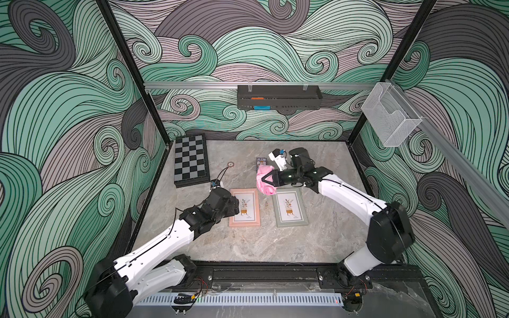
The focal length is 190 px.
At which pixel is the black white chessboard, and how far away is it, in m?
(191, 164), 1.066 m
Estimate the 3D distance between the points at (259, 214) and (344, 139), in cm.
78.5
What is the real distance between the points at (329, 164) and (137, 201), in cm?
105.1
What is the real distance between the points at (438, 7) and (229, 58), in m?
0.814
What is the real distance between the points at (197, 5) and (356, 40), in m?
0.674
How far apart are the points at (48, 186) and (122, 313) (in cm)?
40.2
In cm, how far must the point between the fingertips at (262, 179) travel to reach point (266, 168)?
5.3
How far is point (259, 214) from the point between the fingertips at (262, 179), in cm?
19.6
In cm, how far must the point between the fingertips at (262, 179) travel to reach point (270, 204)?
20.4
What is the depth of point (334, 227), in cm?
88.2
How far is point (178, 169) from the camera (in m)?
1.048
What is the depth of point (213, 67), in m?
0.920
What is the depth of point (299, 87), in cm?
95.7
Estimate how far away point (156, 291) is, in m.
0.542
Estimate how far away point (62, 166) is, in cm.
57.3
